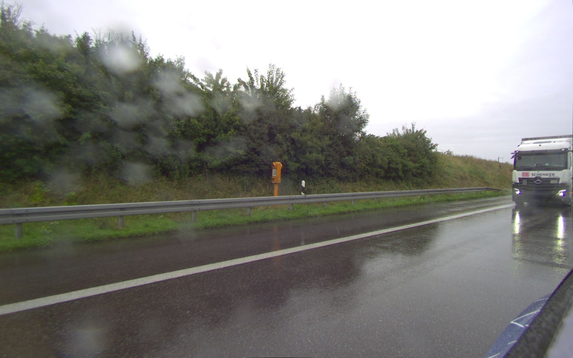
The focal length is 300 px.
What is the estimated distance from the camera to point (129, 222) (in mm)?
9019

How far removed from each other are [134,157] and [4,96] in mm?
4615

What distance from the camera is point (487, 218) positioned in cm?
1077

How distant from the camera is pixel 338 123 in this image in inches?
820

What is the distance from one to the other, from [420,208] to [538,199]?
6083 mm

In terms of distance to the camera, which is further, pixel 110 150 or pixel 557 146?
pixel 557 146

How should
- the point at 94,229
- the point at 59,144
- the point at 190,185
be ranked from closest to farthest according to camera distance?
1. the point at 94,229
2. the point at 59,144
3. the point at 190,185

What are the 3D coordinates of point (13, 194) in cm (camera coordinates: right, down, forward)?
(-853, 56, 938)

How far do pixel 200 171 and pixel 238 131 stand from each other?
2.64m

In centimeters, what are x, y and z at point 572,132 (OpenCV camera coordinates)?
(1694, -241, 1730)

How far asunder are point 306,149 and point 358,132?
20.4ft

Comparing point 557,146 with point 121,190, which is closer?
point 121,190

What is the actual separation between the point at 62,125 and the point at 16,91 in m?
1.71

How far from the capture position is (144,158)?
12514mm

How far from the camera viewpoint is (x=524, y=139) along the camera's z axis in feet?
62.4

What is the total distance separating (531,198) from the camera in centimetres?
1660

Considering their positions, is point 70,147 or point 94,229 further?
point 70,147

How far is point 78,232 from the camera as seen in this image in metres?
7.08

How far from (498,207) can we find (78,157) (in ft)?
62.8

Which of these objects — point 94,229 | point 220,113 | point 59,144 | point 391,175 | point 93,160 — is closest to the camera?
point 94,229

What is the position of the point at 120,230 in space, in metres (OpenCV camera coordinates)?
(-4.09, 1.33, 7.45)

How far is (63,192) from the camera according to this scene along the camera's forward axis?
10083mm

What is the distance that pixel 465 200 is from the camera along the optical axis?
21.8 metres
